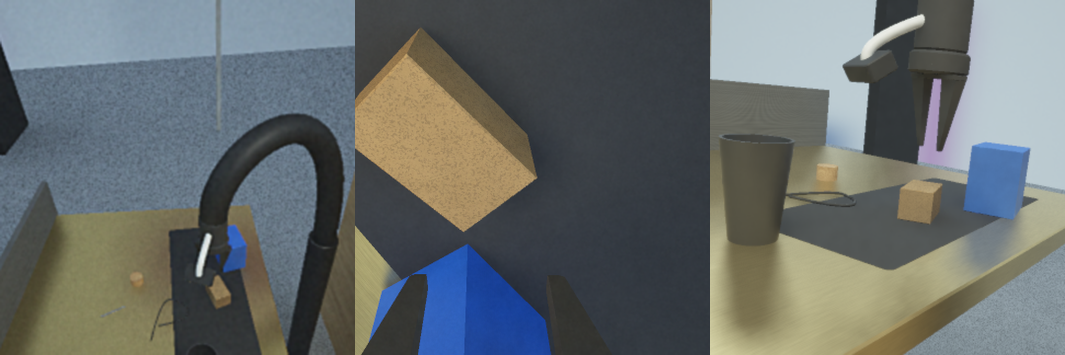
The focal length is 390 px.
I need the actual distance from pixel column 510, row 310 to the box at column 439, row 134, not the on-screen one. -> 13.4 centimeters
How far away does pixel column 585, row 90 sit from the point where this was shot? -> 18.5 centimeters
Can you estimate how far pixel column 398, row 128 is from pixel column 416, row 125? -> 0.7 centimeters
Which sits further from the lens, the box at column 439, row 134 or pixel column 540, row 326? -> pixel column 540, row 326
Find the depth of pixel column 510, row 310. -> 23.5 centimeters
